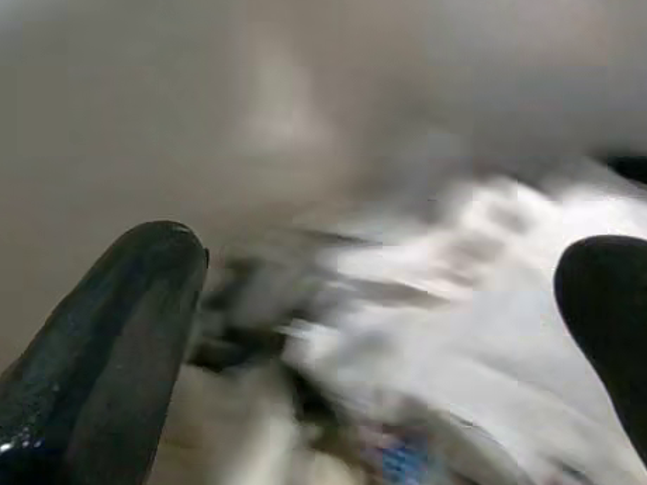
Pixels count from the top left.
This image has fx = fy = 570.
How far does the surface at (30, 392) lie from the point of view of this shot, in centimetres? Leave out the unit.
6.1
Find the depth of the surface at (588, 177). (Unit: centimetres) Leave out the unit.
26.7
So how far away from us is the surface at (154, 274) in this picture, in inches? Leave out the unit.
3.2
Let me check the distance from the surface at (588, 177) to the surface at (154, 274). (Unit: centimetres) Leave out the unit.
24.1
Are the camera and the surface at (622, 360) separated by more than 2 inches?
yes
